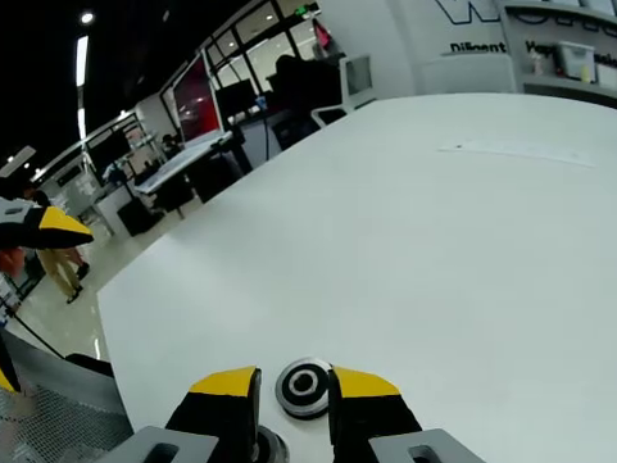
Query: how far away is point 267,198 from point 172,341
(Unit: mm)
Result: approx 311 mm
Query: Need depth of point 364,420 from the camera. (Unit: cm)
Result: Approximately 6.5 cm.
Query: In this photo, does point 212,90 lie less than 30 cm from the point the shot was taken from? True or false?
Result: False
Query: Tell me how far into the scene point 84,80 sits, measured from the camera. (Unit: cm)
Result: Around 229.6 cm.
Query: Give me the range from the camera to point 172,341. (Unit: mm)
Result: Point 172,341 sits about 251 mm away.
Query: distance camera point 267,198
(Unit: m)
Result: 0.493 m, roughly.
